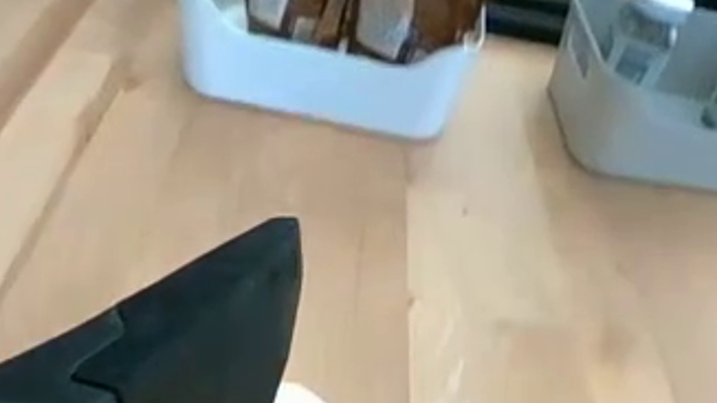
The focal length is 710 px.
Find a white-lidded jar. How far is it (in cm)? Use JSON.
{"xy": [658, 7], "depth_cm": 49.2}
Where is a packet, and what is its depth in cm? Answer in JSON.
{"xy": [405, 9], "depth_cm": 44.7}
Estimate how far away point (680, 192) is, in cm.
51.2
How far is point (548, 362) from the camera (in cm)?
36.6
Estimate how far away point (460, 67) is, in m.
0.45
